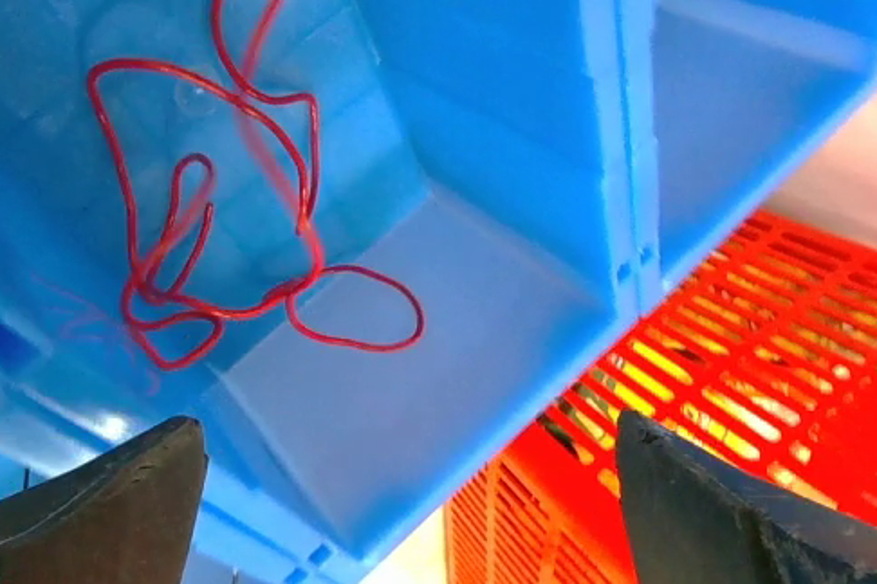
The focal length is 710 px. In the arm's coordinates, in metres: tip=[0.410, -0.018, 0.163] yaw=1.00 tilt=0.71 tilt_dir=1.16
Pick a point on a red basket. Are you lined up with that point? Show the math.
Red basket: pixel (807, 355)
Spot straight below the gripper: (127, 171)
Error right in the picture ≈ 0.271 m
Error up in the picture ≈ -0.150 m
Picture right, in the arm's axes = (cos(yaw), sin(yaw)) = (cos(1.00), sin(1.00)) = (0.540, 0.841)
Picture up, in the arm's axes = (-sin(yaw), cos(yaw)) = (-0.841, 0.540)
Move = error right × picture right + error up × picture up = 0.271 × (0.540, 0.841) + (-0.150) × (-0.841, 0.540) = (0.272, 0.147) m
New position = tip + move = (0.410, -0.018) + (0.272, 0.147) = (0.682, 0.129) m
Distance to move = √(0.272² + 0.147²) = 0.309 m
Lined up (within 0.02 m)? 0.309 ≥ 0.02, so no
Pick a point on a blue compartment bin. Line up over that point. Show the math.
Blue compartment bin: pixel (450, 33)
Spot straight below the gripper: (127, 171)
Error right in the picture ≈ 0.090 m
Error up in the picture ≈ 0.036 m
Picture right, in the arm's axes = (cos(yaw), sin(yaw)) = (cos(1.00), sin(1.00)) = (0.540, 0.841)
Picture up, in the arm's axes = (-sin(yaw), cos(yaw)) = (-0.841, 0.540)
Move = error right × picture right + error up × picture up = 0.090 × (0.540, 0.841) + 0.036 × (-0.841, 0.540) = (0.018, 0.095) m
New position = tip + move = (0.410, -0.018) + (0.018, 0.095) = (0.428, 0.077) m
Distance to move = √(0.018² + 0.095²) = 0.097 m
Lined up before the move (within 0.02 m)? 0.097 ≥ 0.02, so no
